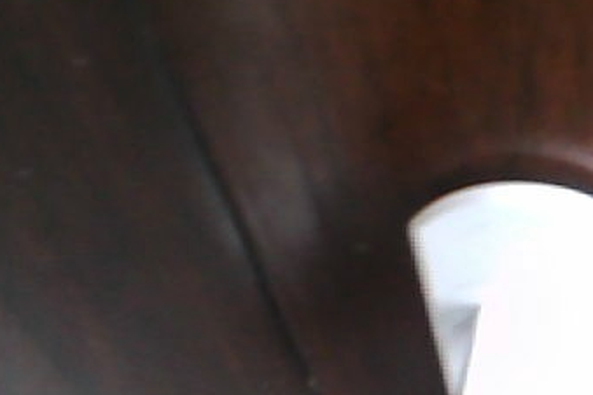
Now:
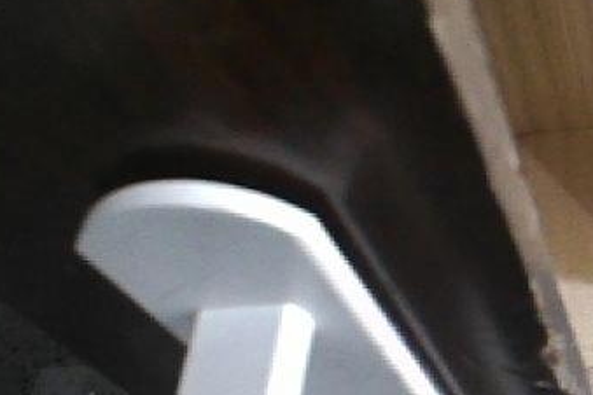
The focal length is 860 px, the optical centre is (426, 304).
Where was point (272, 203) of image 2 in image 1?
moved
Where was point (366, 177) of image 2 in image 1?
moved
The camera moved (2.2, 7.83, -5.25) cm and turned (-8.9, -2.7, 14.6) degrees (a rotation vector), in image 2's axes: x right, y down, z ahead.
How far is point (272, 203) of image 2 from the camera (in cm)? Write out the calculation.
Match in image 1: it moved, so can't triangulate
Estimated depth: about 9.1 cm
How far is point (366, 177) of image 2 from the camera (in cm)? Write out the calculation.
Match in image 1: it moved, so can't triangulate
Estimated depth: about 8.8 cm
